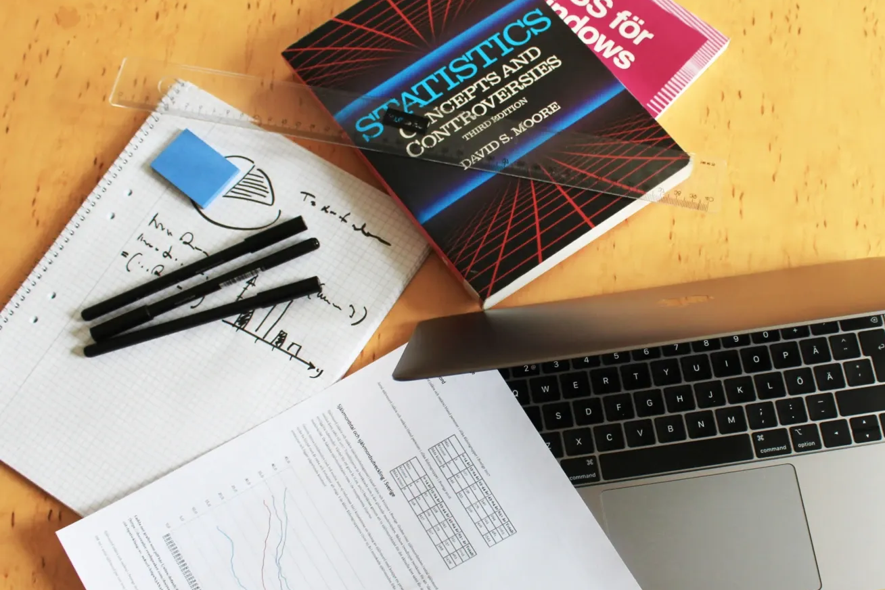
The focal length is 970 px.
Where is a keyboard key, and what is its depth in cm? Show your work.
Location: (676, 456)
Opposite edges: (601, 466), (749, 446)
Size in the image = √((749 − 601)² + (466 − 446)²) = 149 px
True size ≈ 9.2 cm
Distance from the camera = focal length × true size ÷ size in the image = 970 × 9.2 ÷ 149 = 59.9 cm
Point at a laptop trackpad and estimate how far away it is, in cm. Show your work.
Location: (712, 539)
Opposite edges: (613, 543), (808, 535)
Size in the image = √((808 − 613)² + (543 − 535)²) = 195 px
True size ≈ 11.8 cm
Distance from the camera = focal length × true size ÷ size in the image = 970 × 11.8 ÷ 195 = 58.7 cm
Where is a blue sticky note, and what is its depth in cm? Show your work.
Location: (196, 168)
Opposite edges: (164, 150), (229, 187)
Size in the image = √((229 − 164)² + (187 − 150)²) = 75 px
True size ≈ 4.9 cm
Distance from the camera = focal length × true size ÷ size in the image = 970 × 4.9 ÷ 75 = 63.4 cm
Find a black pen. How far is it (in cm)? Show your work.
Location: (206, 316)
Opposite edges: (84, 352), (320, 282)
Size in the image = √((320 − 84)² + (352 − 282)²) = 246 px
True size ≈ 15.2 cm
Distance from the camera = focal length × true size ÷ size in the image = 970 × 15.2 ÷ 246 = 59.9 cm
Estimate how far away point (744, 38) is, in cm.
65.5
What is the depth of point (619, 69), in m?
0.632
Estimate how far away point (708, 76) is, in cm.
65.0
